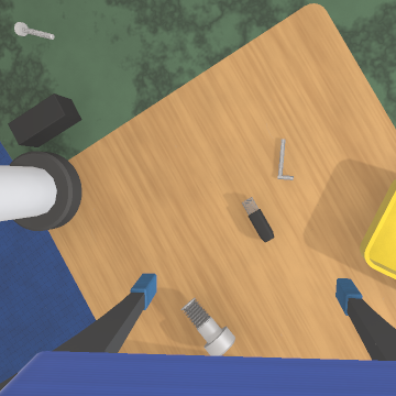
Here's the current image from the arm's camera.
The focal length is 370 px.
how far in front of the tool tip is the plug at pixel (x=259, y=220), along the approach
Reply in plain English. Roughly 8.3 inches.
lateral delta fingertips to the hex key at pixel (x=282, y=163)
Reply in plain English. I'd say 1.4 inches to the right.
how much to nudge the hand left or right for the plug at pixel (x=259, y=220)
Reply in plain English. 0.4 inches to the right, approximately.
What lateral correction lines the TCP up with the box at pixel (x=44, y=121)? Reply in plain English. 8.5 inches to the left, roughly.
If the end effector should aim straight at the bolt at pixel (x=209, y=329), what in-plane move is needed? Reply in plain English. Correction is 1.6 inches to the left and 5.2 inches down.
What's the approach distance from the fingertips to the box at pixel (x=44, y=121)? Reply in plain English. Looks like 9.6 inches.
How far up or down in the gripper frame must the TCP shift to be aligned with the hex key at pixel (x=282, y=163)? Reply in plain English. A correction of 1.4 inches up.
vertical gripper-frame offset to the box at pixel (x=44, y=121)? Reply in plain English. Around 3.1 inches up, I think.
